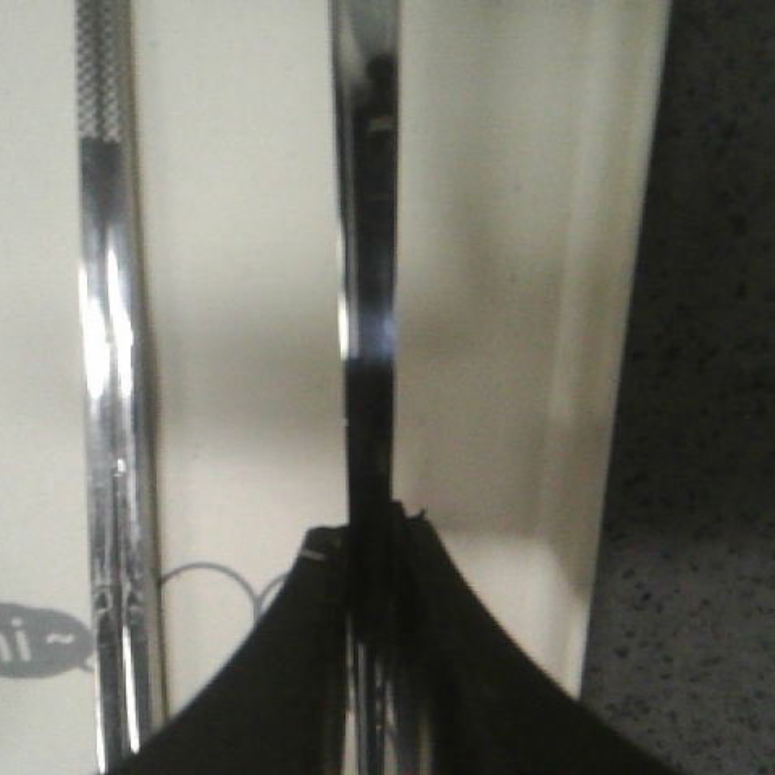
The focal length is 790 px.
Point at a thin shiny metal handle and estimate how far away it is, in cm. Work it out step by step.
Pixel: (121, 475)
Edges: (86, 386), (147, 383)
Size in the image = √((147 − 86)² + (386 − 383)²) = 61 px
Real size ≈ 1.2 cm
Depth = focal length × real size / size in the image = 790 × 1.2 / 61 = 15.5 cm
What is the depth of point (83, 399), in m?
0.152
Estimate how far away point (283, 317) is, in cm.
14.5
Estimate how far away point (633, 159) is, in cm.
13.4
